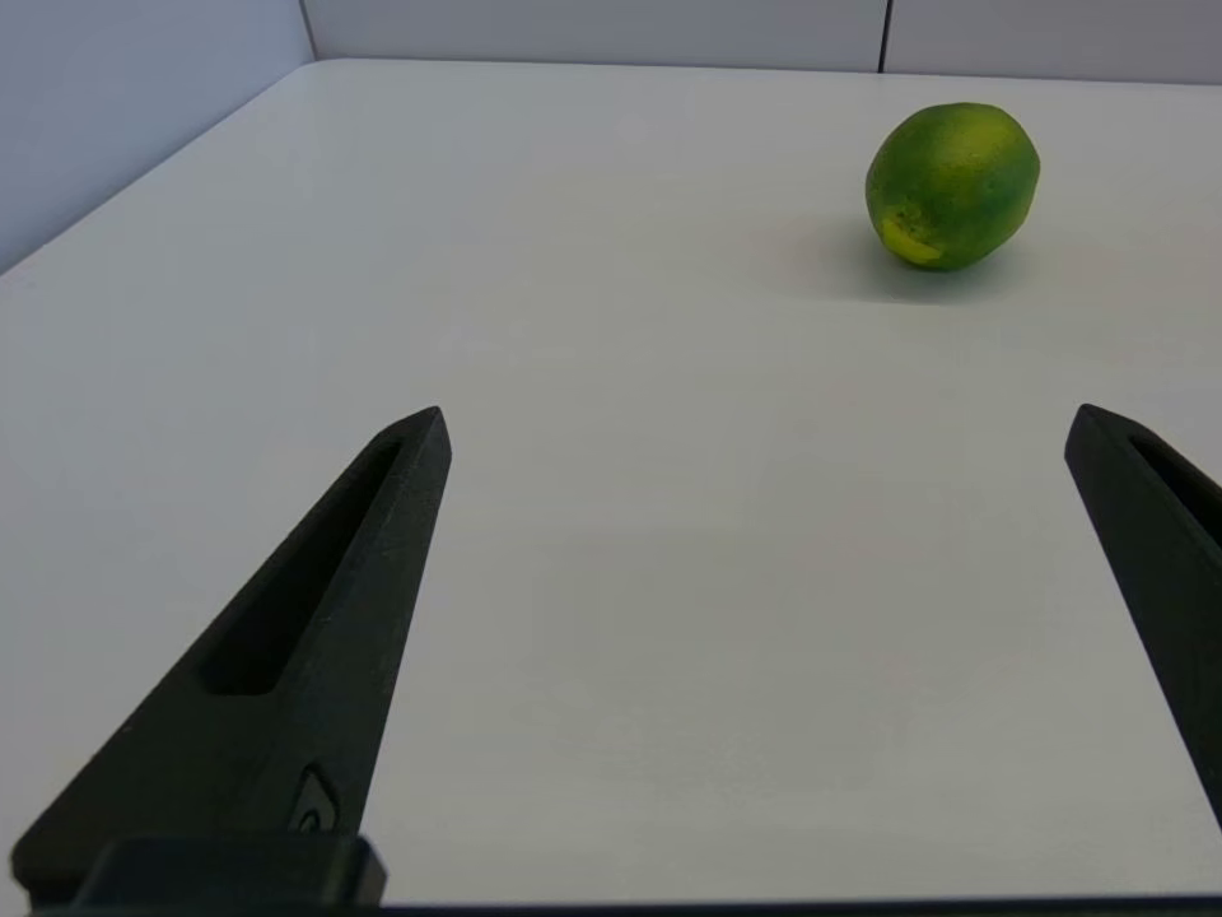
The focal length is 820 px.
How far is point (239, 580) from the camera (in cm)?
22.1
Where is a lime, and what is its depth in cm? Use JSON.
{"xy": [951, 185], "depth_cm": 31.2}
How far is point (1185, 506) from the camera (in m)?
0.098
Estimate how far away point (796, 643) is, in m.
0.208
